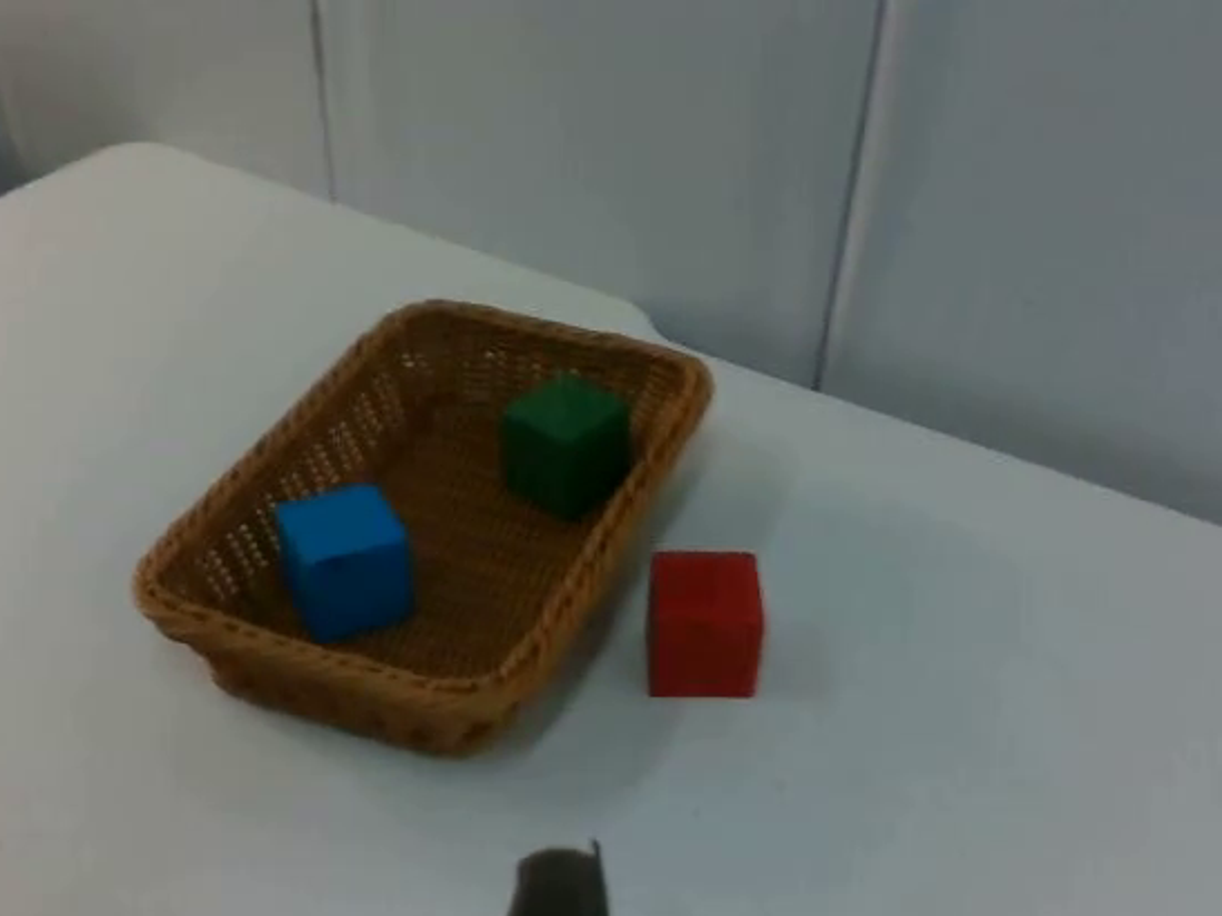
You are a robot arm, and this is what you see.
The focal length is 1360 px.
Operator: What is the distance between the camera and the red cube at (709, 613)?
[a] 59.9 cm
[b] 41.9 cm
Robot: [a] 59.9 cm
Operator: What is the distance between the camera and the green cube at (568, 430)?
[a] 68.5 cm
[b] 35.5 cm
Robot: [a] 68.5 cm
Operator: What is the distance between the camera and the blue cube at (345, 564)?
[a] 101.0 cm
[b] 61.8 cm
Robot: [b] 61.8 cm
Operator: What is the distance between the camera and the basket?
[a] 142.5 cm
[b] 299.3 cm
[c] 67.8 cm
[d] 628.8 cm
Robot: [c] 67.8 cm
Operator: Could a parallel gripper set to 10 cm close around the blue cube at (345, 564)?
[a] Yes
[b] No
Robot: [a] Yes
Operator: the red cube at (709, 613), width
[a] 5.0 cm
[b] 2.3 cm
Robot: [a] 5.0 cm
